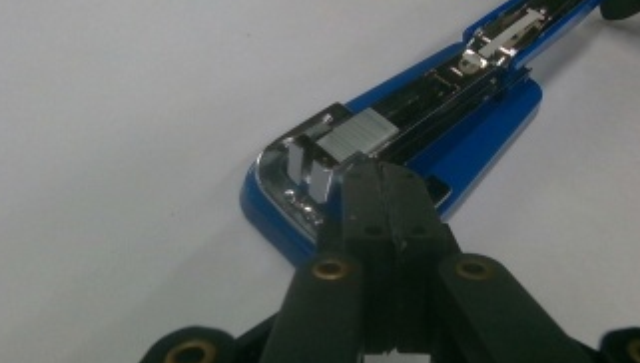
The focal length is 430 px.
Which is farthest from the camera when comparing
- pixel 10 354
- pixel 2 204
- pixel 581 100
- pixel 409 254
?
pixel 581 100

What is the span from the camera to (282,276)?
0.431 feet

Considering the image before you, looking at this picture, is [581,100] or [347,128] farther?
[581,100]

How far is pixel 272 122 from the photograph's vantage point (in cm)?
16.9

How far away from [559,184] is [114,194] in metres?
0.16

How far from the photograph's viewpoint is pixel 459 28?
223 millimetres

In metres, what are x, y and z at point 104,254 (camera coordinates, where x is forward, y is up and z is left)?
(0.130, -0.022, 0.064)

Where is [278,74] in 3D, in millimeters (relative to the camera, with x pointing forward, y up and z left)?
(187, 46, 18)

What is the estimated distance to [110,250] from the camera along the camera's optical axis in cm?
13.1

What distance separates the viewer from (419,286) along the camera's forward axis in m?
0.08

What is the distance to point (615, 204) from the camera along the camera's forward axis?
161 mm

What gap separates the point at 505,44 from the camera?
0.16 meters

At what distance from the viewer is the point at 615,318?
0.437ft

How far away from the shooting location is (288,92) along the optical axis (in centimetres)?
18.0

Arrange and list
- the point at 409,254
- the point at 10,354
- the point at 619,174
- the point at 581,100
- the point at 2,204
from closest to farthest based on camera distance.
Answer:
the point at 409,254
the point at 10,354
the point at 2,204
the point at 619,174
the point at 581,100

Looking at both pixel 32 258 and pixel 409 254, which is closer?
pixel 409 254

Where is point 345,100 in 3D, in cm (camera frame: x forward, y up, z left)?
(18.1, 3.4, -1.1)

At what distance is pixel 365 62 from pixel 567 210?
0.344 ft

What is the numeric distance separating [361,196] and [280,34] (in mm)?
140

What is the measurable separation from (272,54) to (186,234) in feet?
0.31

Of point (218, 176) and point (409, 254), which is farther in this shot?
point (218, 176)

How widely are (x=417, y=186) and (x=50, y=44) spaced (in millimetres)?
173

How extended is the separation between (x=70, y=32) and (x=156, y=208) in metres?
0.10
